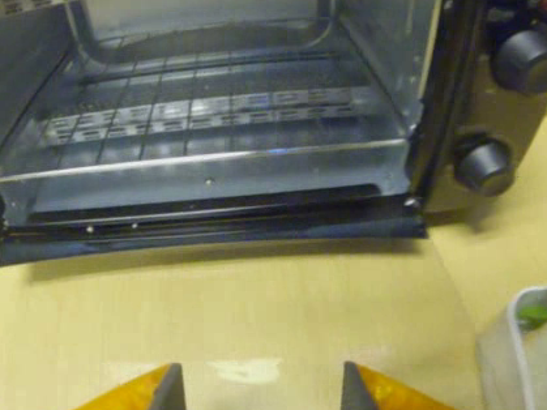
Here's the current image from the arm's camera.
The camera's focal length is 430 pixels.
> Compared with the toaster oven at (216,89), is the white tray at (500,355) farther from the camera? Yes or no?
No.
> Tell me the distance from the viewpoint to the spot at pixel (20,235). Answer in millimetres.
231 millimetres.
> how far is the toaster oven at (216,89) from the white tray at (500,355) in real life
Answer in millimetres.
269 millimetres.
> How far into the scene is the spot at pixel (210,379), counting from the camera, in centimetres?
19.6 centimetres.
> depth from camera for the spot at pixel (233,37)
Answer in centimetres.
36.2 centimetres.
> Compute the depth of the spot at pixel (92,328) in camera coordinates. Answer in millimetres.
220 millimetres.
